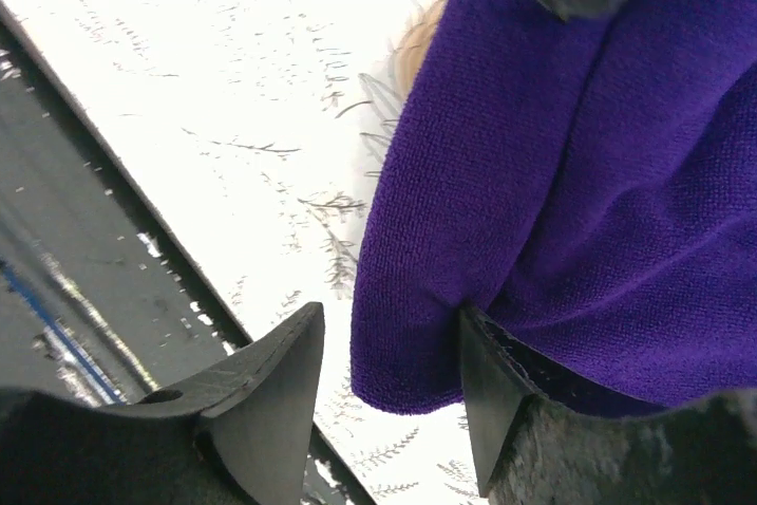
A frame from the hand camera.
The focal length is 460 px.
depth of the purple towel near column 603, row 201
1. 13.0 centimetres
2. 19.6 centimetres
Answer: 1.
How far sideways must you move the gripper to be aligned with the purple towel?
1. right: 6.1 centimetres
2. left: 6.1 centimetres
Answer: 1.
